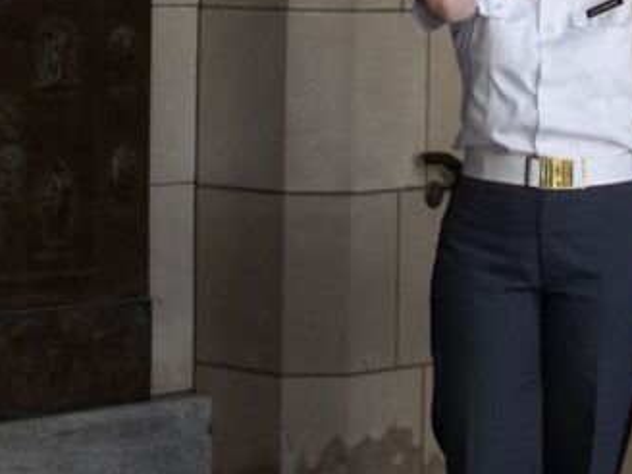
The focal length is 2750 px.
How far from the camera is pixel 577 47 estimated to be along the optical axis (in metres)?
5.27

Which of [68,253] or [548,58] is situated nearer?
[548,58]

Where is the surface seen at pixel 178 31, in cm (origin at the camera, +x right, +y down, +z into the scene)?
(-37, -55, 734)

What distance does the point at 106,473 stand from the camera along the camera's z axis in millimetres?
7081

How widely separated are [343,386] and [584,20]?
7.00ft

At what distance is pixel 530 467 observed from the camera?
5.38 meters

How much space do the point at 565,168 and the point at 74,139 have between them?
2.19m

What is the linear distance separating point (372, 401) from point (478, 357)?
6.60ft

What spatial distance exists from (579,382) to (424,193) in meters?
2.09

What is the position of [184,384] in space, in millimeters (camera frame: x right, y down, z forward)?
(-354, 396, 7451)

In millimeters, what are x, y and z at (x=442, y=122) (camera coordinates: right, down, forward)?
(338, -307, 7352)

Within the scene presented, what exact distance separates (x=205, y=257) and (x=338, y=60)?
684 mm

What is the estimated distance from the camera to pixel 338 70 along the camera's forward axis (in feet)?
23.4

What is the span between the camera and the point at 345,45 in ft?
23.4

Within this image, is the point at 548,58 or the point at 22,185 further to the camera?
the point at 22,185

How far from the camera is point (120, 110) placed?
7.19 m

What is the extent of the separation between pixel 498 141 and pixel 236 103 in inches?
82.8

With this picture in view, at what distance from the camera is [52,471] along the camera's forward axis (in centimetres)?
694

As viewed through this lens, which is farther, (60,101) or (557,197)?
(60,101)

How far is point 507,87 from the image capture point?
17.3 feet

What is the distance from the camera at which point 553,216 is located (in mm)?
5189
